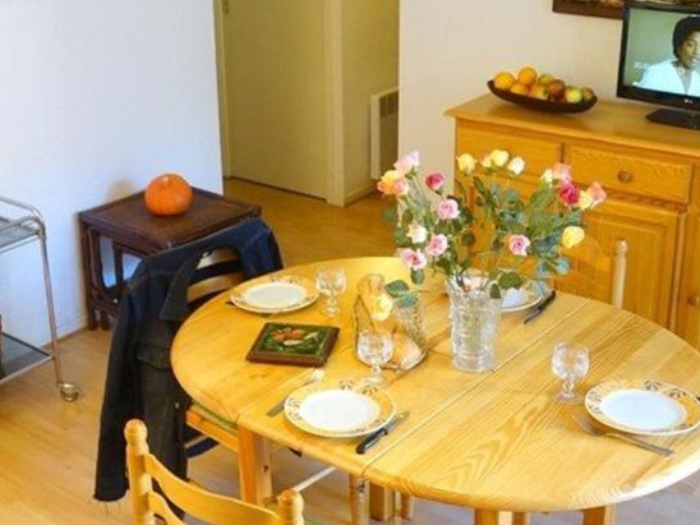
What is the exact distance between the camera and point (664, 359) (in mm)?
2724

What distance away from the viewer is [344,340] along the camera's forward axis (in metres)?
2.81

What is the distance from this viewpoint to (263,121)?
232 inches

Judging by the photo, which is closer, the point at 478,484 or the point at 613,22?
the point at 478,484

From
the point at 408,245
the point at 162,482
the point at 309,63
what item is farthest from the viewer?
the point at 309,63

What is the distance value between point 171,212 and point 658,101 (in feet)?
5.85

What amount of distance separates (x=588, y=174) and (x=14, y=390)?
217 centimetres

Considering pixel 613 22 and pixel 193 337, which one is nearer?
pixel 193 337

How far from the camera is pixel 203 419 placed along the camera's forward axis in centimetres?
309

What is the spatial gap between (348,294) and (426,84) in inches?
74.1

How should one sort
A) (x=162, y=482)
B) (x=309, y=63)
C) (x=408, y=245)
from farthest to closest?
(x=309, y=63)
(x=408, y=245)
(x=162, y=482)

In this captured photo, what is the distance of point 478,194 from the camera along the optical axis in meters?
2.61

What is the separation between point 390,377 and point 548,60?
2132mm

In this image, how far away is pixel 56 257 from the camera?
14.4ft

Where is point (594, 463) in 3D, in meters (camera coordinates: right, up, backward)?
(0.48, -0.40, -2.33)

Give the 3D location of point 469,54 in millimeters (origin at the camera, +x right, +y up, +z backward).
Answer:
(470, 825, -4571)

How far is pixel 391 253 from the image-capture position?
5.13 m

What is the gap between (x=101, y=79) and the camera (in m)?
4.35

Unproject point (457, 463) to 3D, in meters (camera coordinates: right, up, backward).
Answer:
(0.21, -0.40, -2.33)

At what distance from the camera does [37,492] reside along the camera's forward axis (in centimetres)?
350

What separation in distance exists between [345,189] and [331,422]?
3.35 m

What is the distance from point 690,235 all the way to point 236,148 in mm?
2896

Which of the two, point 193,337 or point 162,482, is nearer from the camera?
point 162,482
